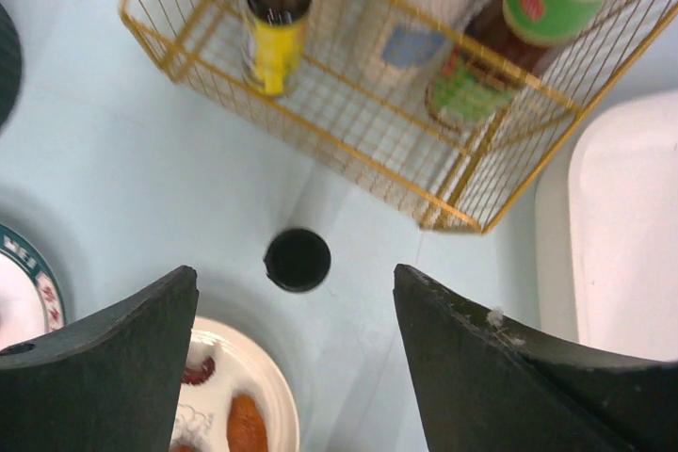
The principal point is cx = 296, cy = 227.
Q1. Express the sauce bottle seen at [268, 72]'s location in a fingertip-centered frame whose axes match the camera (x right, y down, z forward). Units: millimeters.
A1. (-18, -121, 121)

